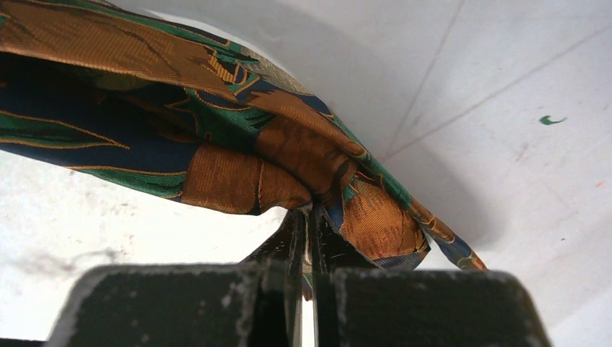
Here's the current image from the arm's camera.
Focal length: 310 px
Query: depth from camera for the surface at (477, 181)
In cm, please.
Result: About 16.3 cm.
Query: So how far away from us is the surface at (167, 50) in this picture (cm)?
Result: About 10.1 cm.
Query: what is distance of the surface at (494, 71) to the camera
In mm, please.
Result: About 128 mm.
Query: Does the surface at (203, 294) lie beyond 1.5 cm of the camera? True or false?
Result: True.
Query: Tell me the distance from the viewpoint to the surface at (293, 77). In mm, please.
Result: About 122 mm.
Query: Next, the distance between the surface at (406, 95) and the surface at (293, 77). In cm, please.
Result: About 4.9 cm.
